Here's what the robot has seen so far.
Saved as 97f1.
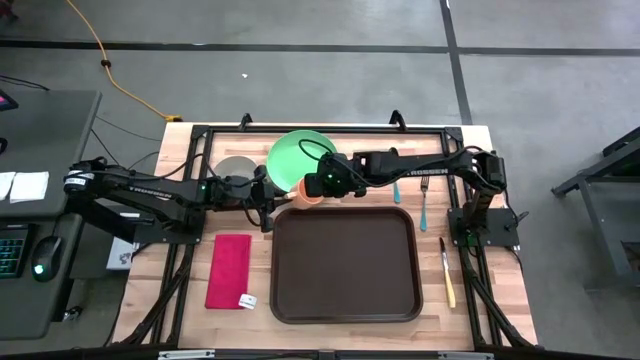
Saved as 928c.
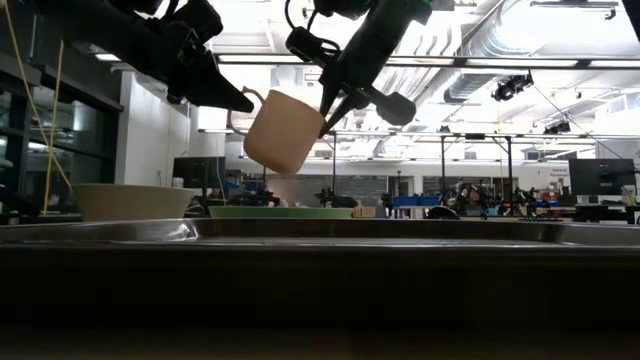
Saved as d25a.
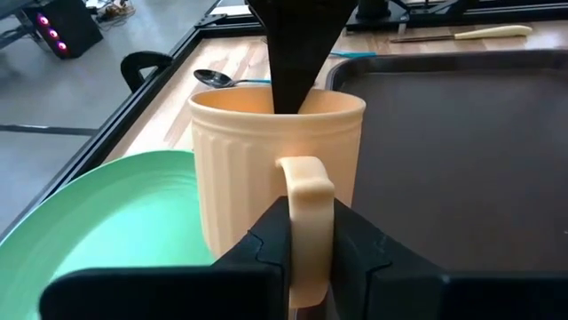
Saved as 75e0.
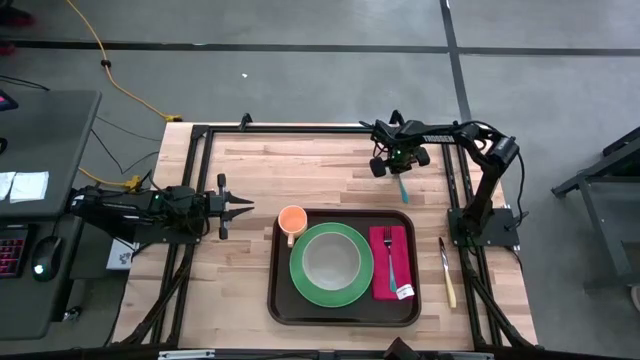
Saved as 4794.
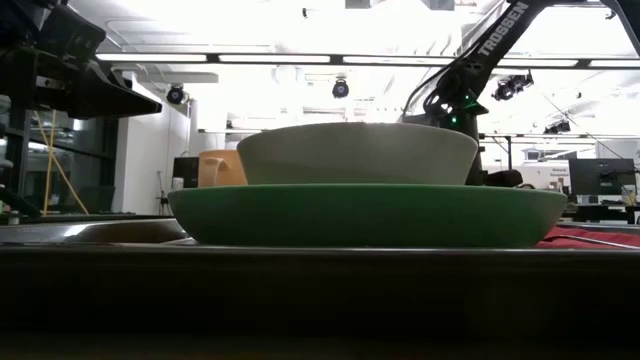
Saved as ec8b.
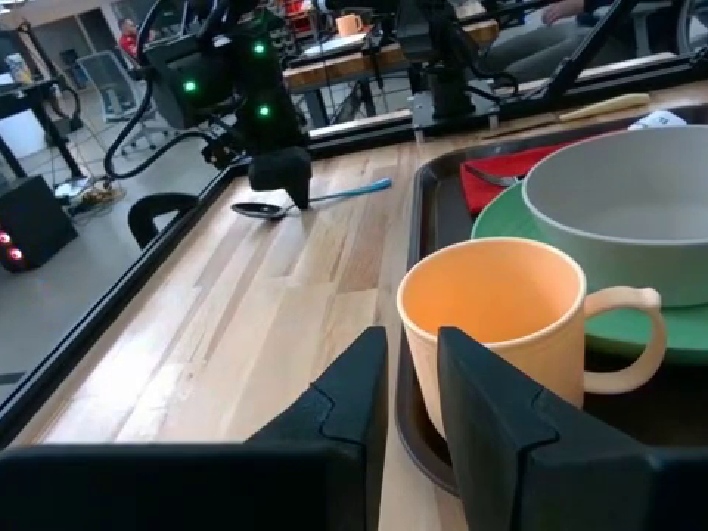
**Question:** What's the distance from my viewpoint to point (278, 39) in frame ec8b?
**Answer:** 518 millimetres

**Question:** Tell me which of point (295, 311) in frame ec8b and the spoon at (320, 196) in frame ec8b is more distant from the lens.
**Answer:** the spoon at (320, 196) in frame ec8b

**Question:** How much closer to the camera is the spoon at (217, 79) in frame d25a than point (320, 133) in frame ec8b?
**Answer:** 342 millimetres

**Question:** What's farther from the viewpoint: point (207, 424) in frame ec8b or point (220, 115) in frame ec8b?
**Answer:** point (220, 115) in frame ec8b

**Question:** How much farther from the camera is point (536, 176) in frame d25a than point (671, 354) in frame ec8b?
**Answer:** 57 millimetres

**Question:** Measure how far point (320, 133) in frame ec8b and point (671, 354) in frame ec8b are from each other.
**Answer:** 682 millimetres

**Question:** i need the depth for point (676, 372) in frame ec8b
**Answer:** 249 millimetres

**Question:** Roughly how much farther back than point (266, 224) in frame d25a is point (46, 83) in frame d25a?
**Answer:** 2522 millimetres

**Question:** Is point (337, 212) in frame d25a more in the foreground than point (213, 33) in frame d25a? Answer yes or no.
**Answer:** yes

